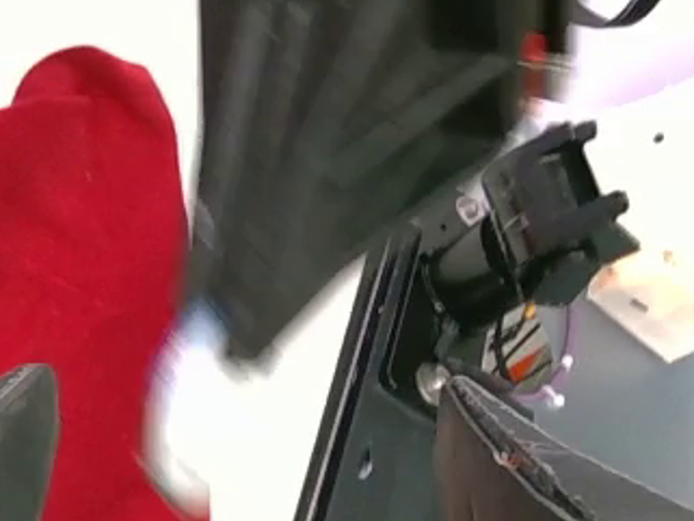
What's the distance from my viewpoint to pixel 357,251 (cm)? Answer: ~17 cm
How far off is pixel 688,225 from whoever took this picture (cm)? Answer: ~72 cm
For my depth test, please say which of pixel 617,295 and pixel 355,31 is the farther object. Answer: pixel 617,295
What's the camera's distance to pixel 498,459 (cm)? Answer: ~11 cm
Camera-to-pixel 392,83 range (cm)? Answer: ~16 cm
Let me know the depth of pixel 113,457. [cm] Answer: ~39 cm
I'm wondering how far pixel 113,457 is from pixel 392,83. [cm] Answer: ~28 cm
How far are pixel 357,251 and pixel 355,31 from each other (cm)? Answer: ~5 cm
